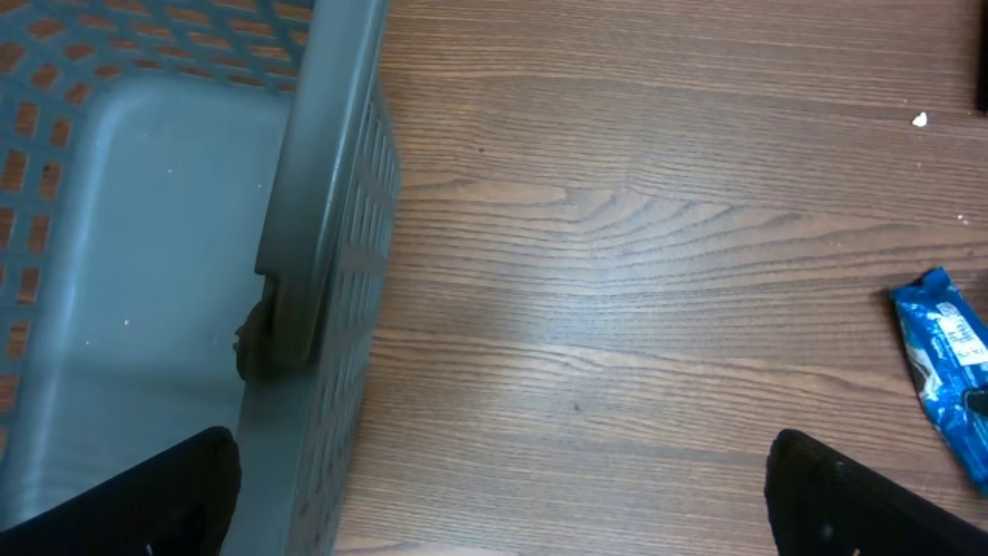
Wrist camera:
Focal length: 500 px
The lateral offset of the blue packet @ (945,332) from the gripper fingertips is 34.1 centimeters to the right.
In this image, the grey basket @ (201,183) sits on the gripper's left.
Measured from the camera, the grey basket @ (201,183) is 38.7 centimeters away.
